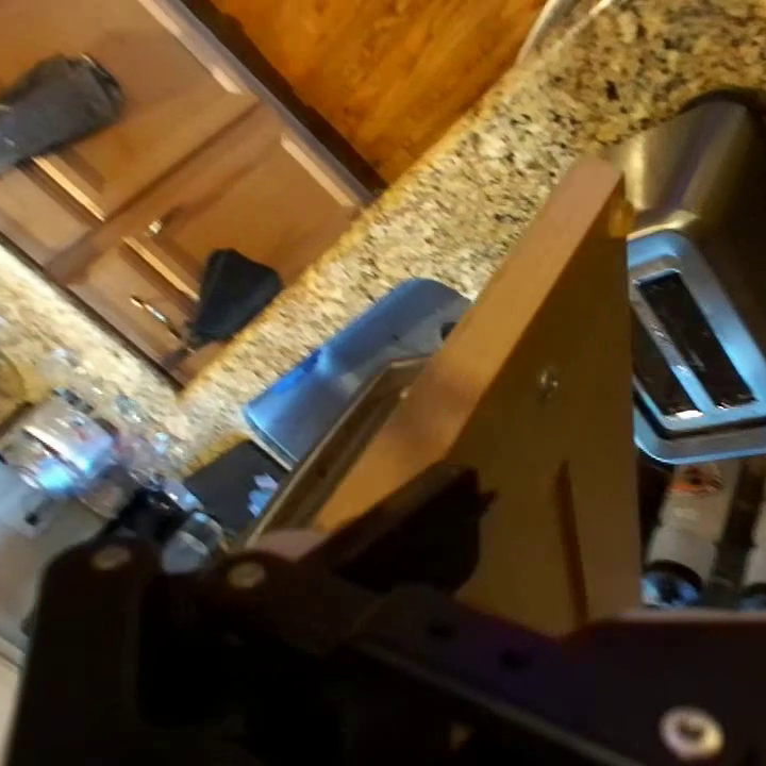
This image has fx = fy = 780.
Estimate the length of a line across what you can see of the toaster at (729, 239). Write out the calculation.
Physical span ~ 32.7 cm
Endpoints: (716, 97), (750, 454)
Apparent span = sqrt((750 - 716)**2 + (454 - 97)**2) = 359 px
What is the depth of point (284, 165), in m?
2.127
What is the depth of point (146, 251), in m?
1.810
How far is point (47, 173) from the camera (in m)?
1.734
